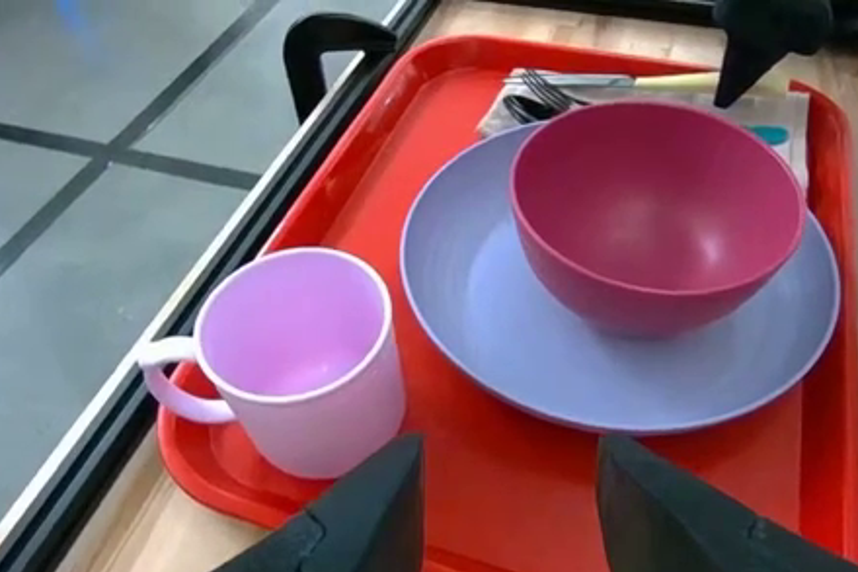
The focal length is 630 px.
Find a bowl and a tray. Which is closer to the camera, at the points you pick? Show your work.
Bowl: pixel (656, 196), depth ≈ 38.4 cm
Tray: pixel (517, 555), depth ≈ 30.1 cm
Depths: 30.1 < 38.4
Closer: tray
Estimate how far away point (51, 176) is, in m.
1.924
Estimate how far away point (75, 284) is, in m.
1.634
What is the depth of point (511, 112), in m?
0.466
